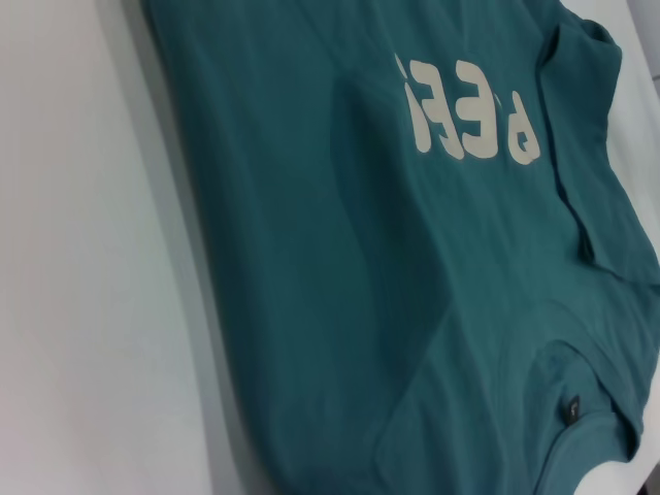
Query: Roughly how much farther back than point column 140, row 95 is point column 409, row 140?
[A] 9cm
[B] 37cm
[C] 18cm
Result: A
Query: Give me the direct distance from point column 310, row 268 to point column 348, row 56.
[A] 18cm
[B] 11cm
Result: B
Query: From where the camera stands, is point column 310, row 268 or point column 488, row 348 closer?
[A] point column 310, row 268
[B] point column 488, row 348
Result: A
